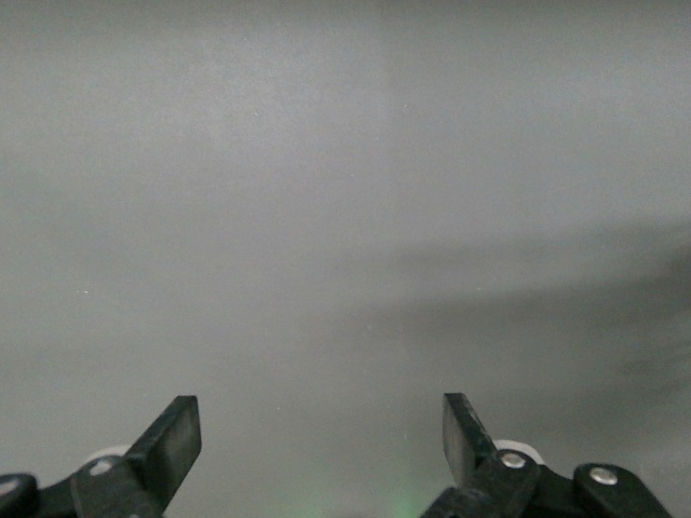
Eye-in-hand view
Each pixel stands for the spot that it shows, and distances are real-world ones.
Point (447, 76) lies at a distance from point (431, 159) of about 0.10 m.
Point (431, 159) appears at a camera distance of 0.52 m.
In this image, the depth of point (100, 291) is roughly 0.57 m.
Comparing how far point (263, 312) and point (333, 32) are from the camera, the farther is point (263, 312).
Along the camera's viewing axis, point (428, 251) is 0.55 m out.
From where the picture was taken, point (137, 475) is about 0.11 m away.
